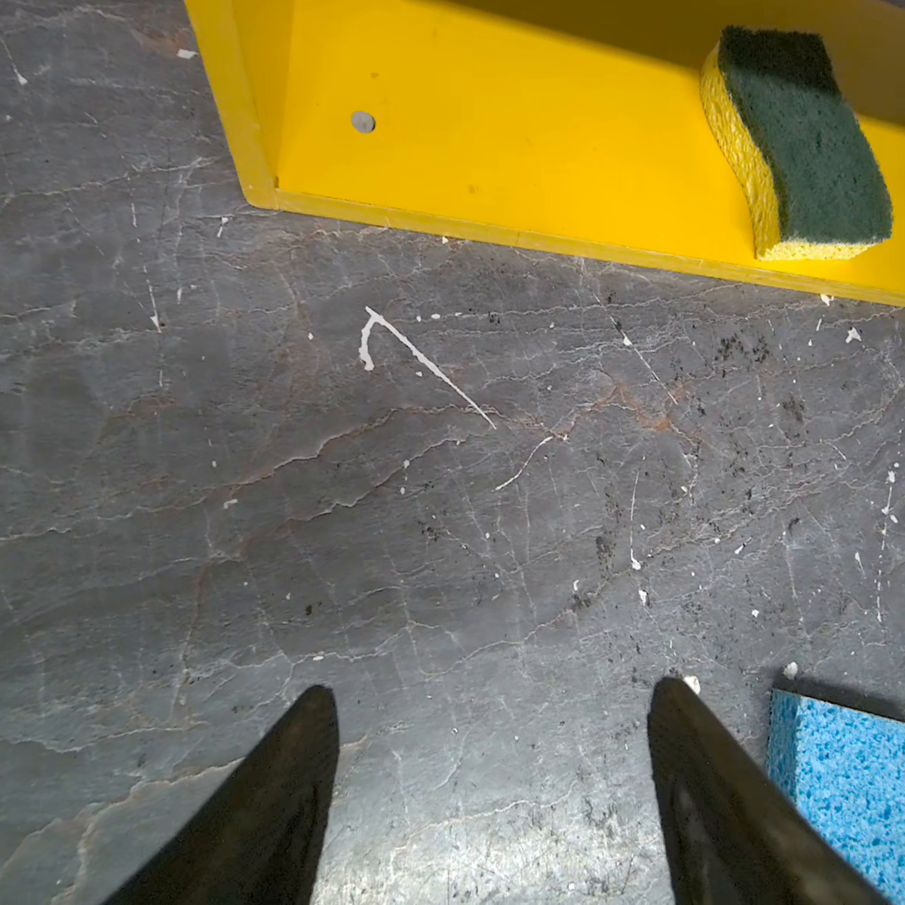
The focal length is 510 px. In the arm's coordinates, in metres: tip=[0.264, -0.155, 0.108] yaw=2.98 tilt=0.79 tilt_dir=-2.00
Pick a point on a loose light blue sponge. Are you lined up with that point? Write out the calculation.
Loose light blue sponge: pixel (871, 793)
Going straight down, the gripper lands at: (425, 659)
Offset right in the picture ≈ 0.177 m
Offset up in the picture ≈ -0.050 m
Picture right, in the arm's axes = (cos(yaw), sin(yaw)) = (cos(2.98), sin(2.98)) = (-0.987, 0.161)
Picture up, in the arm's axes = (-sin(yaw), cos(yaw)) = (-0.161, -0.987)
Move = offset right × picture right + offset up × picture up = 0.177 × (-0.987, 0.161) + (-0.050) × (-0.161, -0.987) = (-0.167, 0.078) m
Goal = tip + move = (0.264, -0.155) + (-0.167, 0.078) = (0.097, -0.077) m
Length of the move = √((-0.167)² + 0.078²) = 0.184 m
Lined up (within 0.02 m)? 0.184 ≥ 0.02, so no
